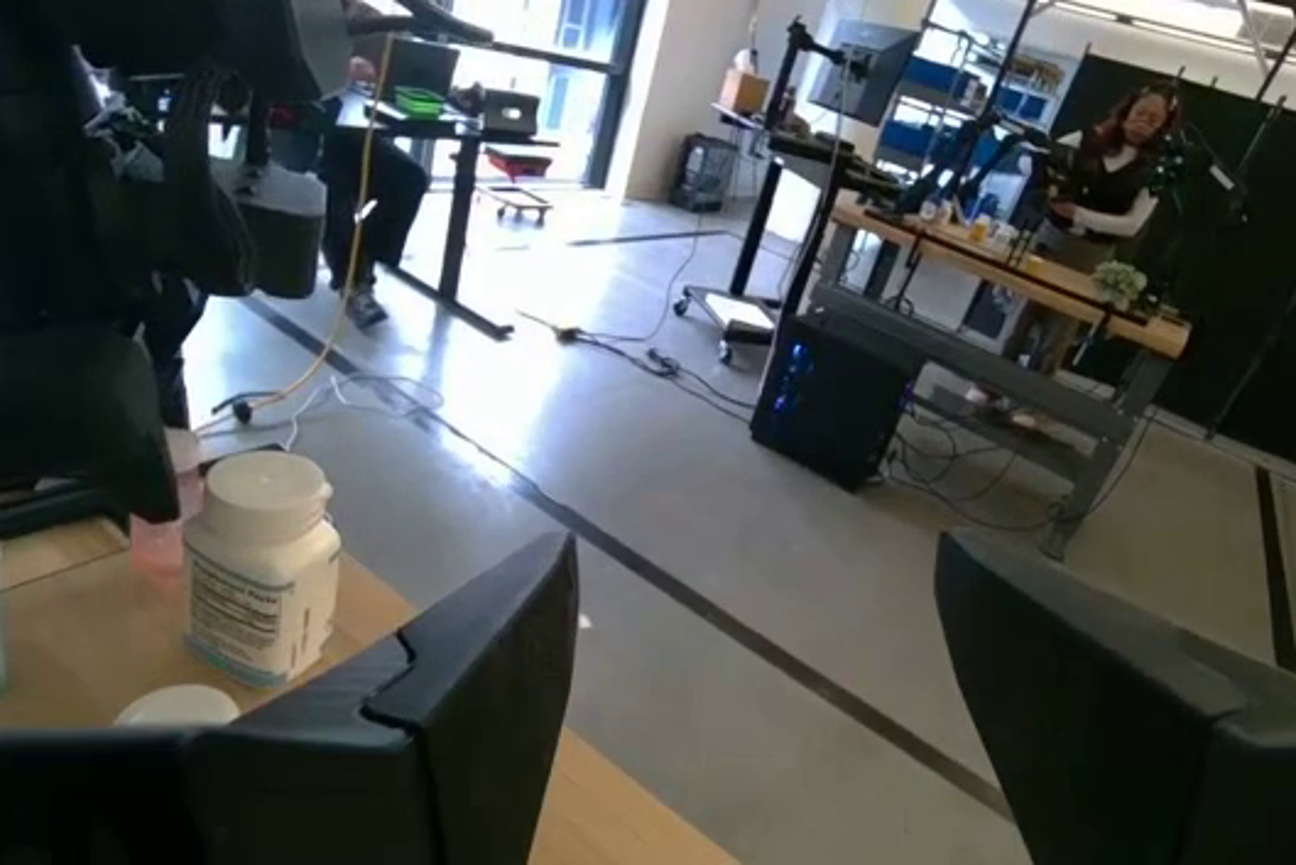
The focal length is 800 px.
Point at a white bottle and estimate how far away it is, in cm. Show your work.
Location: (263, 542)
Endpoints: (262, 452), (262, 684)
Span in pixels = 684 - 452 = 232 px
True span ~ 9.0 cm
Depth = focal length * true span / span in pixels = 800 * 9.0 / 232 = 31.0 cm
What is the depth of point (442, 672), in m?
0.07
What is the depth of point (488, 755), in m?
0.07
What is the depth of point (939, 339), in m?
2.81
